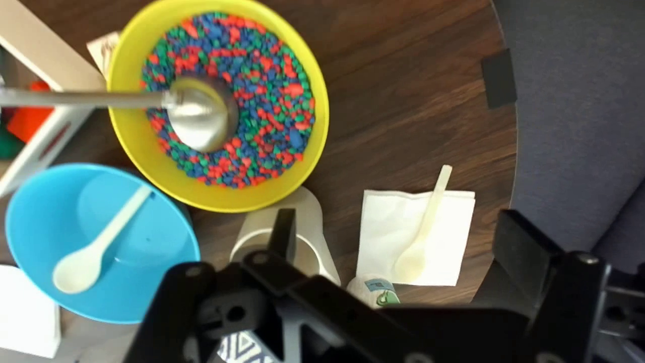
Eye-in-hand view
Q1. Compute the depth of the mug at (305,209) in camera coordinates. Round it. Say it as you would aloud.
A1. thirty-five centimetres

Q2. Quick check: how far is the mug at (305,209) from the surface at (210,252)? Round it. Say it as you would aloud.
A2. fifteen centimetres

Q3. Of the surface at (595,217) and the surface at (506,130), is the latter farther from the camera? (yes/no)
A3. no

Q4. Looking at this photo, what's the depth of the surface at (383,249)? Round it. Say it as you would aloud.
A4. forty-three centimetres

Q5. Compare the depth of the surface at (210,252) and the surface at (373,130); which is closer to the camera?
A5. the surface at (373,130)

Q6. Which is further off, the surface at (589,75) or the surface at (211,125)?
A6. the surface at (589,75)

